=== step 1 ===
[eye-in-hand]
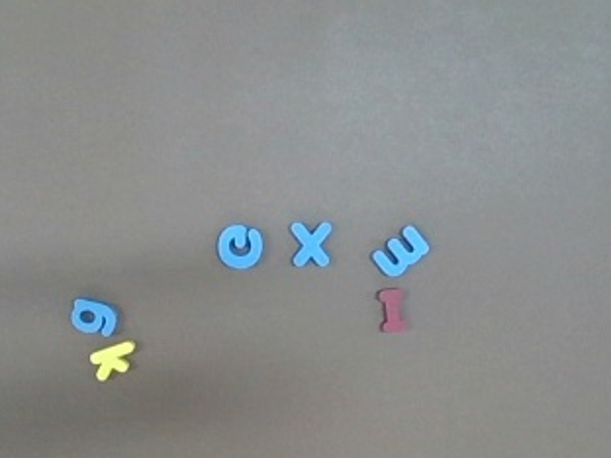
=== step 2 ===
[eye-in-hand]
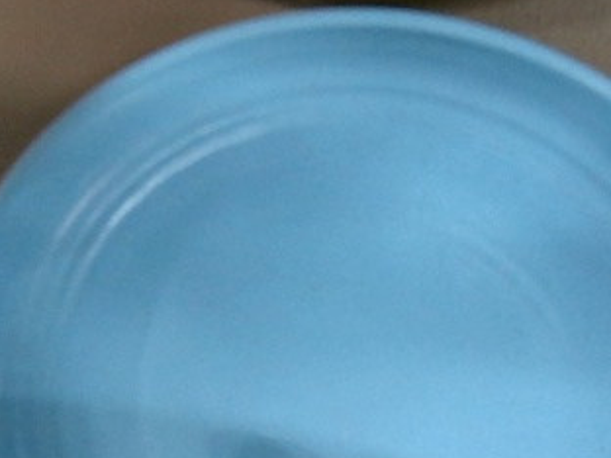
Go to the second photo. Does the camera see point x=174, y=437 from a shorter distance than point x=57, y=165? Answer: No
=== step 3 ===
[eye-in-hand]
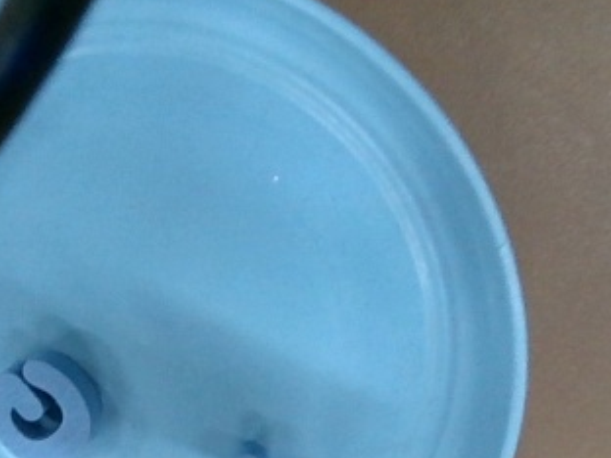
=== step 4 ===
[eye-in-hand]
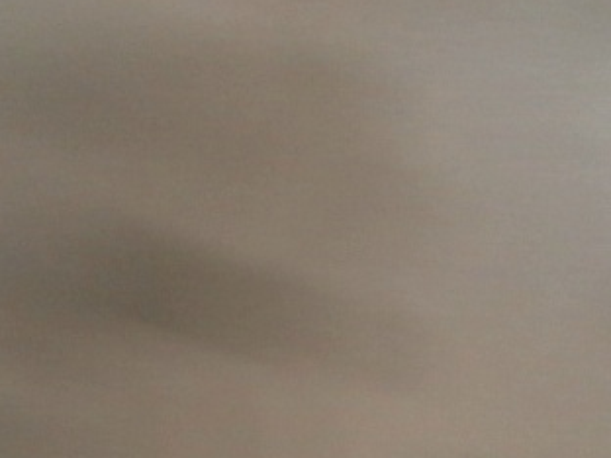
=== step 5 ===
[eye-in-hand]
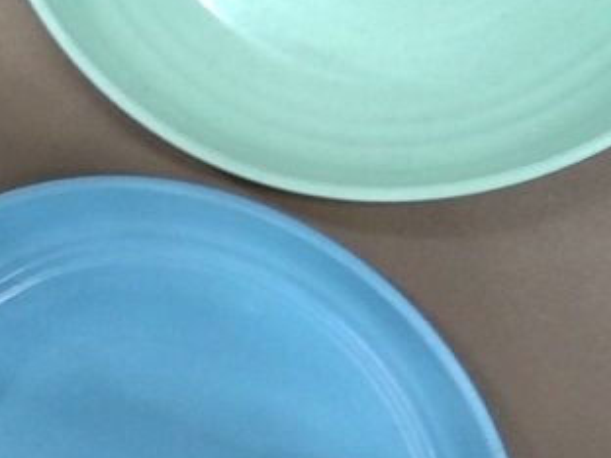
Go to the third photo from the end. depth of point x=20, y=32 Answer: 14.7 centimeters
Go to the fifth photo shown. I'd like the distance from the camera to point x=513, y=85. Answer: 19.5 centimeters
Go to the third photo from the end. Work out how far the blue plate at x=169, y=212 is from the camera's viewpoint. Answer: 20.7 centimeters
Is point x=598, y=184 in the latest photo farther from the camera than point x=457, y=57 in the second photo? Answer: Yes
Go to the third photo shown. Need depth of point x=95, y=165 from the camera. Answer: 20.7 centimeters
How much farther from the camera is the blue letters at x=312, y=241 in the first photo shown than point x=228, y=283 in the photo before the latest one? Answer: 25.4 centimeters
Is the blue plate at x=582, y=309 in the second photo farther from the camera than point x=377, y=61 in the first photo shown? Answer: No
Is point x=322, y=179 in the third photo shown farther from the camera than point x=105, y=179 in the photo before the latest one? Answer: No
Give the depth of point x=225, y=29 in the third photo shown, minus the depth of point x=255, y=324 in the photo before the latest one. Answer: -10.6 centimeters
